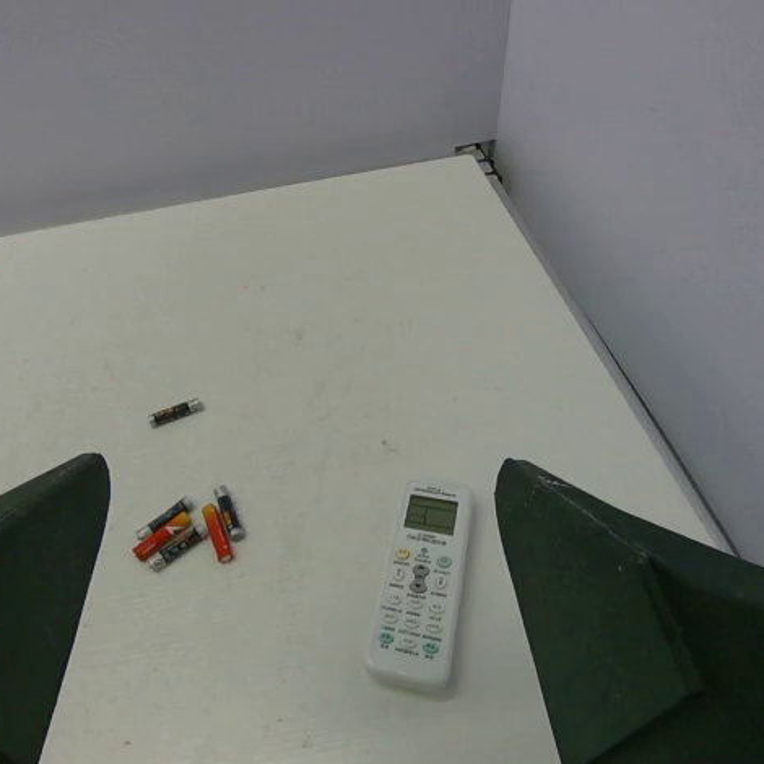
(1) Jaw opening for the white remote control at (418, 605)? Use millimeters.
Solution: Approx. 46 mm
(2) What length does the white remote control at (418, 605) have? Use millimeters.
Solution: Approx. 130 mm
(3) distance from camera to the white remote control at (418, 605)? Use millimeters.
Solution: Approx. 383 mm
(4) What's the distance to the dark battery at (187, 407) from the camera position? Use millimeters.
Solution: Approx. 509 mm
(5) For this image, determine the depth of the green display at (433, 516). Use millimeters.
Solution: Approx. 415 mm
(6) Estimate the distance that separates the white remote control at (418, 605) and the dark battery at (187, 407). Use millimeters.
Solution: Approx. 236 mm
